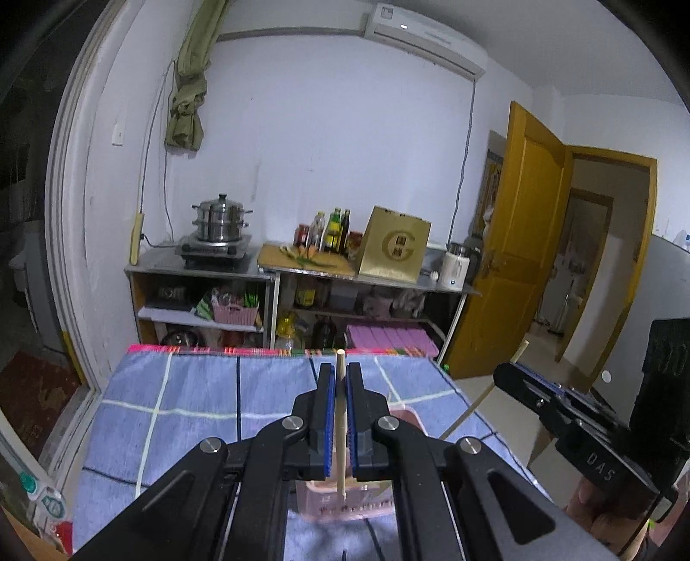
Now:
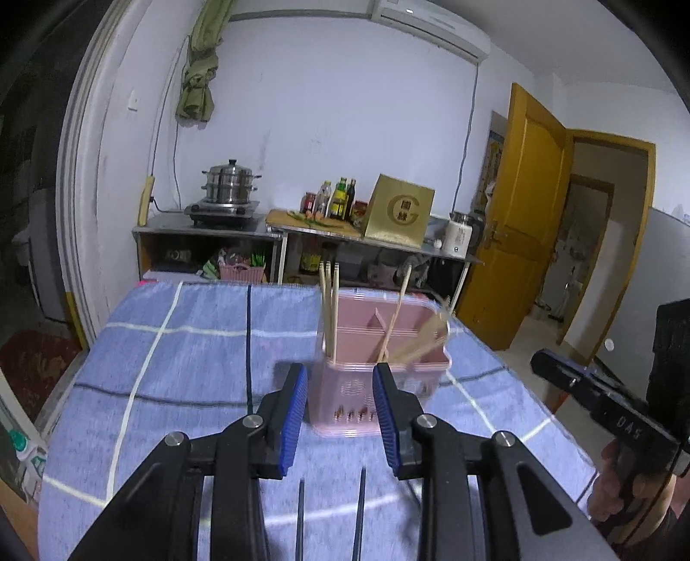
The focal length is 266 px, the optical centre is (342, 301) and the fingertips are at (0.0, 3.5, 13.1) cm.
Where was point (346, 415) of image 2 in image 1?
[329, 510]
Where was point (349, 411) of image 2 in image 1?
[331, 508]
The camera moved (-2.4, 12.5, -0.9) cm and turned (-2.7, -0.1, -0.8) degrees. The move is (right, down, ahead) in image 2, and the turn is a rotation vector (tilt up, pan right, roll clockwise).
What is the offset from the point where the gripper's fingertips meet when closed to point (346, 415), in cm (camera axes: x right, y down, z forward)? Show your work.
Match in image 1: (329, 510)
Lens distortion: too large to triangulate
Depth ≈ 28.5 cm
Right of the camera ≈ 0.6 cm
Down from the camera ≈ 13.1 cm
From the fingertips = (right, down, depth) - fingertips = (0.6, 13.1, 28.5) - (0.0, 3.5, 13.1) = (0.6, 9.6, 15.4) cm
Would closing now pinch that exact spot? no
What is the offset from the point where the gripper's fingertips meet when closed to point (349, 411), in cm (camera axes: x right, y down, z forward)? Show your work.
Match in image 1: (331, 508)
Lens distortion: too large to triangulate
Depth ≈ 28.1 cm
Right of the camera ≈ 0.8 cm
Down from the camera ≈ 12.3 cm
From the fingertips = (right, down, depth) - fingertips = (0.8, 12.3, 28.1) - (0.0, 3.5, 13.1) = (0.8, 8.8, 15.0) cm
Would closing now pinch that exact spot? no
